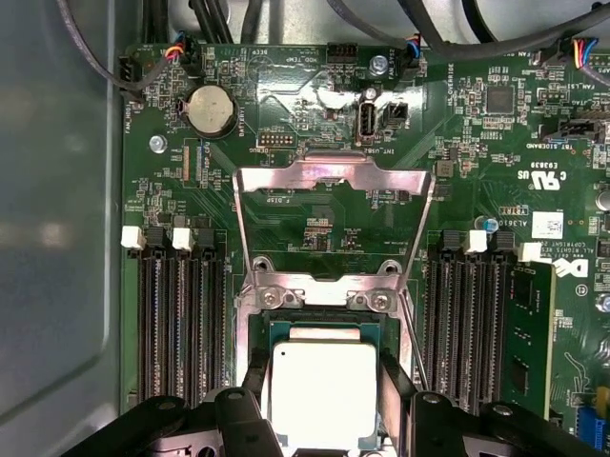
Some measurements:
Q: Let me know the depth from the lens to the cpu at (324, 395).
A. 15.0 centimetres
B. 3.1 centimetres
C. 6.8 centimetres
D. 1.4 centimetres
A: A
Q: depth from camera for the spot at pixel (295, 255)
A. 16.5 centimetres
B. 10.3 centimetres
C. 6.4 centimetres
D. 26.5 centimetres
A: A
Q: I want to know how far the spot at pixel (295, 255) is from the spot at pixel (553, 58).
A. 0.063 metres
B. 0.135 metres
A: B
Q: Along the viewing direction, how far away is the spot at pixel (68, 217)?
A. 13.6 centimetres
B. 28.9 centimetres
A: A
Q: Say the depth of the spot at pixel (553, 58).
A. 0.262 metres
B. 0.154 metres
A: B
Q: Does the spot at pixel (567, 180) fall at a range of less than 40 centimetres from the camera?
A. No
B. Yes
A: B
